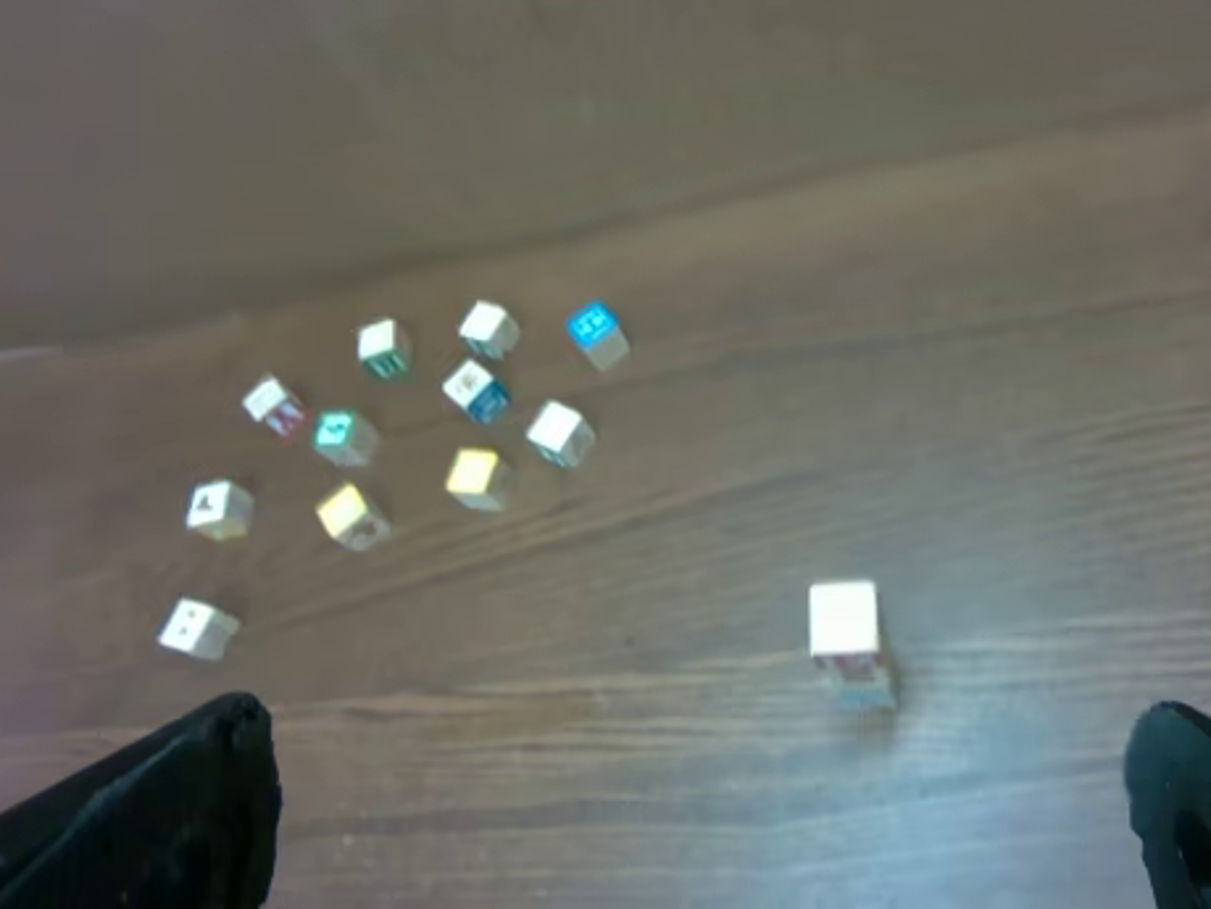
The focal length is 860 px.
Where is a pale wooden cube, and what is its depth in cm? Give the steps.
Location: (198, 628)
Endpoints: (168, 617), (225, 645)
Size in pixels = √((225 − 168)² + (645 − 617)²) = 64 px
Physical size ≈ 4.1 cm
Depth = focal length × physical size ÷ size in pixels = 860 × 4.1 ÷ 64 = 55.1 cm
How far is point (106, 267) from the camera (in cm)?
78.1
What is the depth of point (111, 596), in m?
0.646
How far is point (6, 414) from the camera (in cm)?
79.7
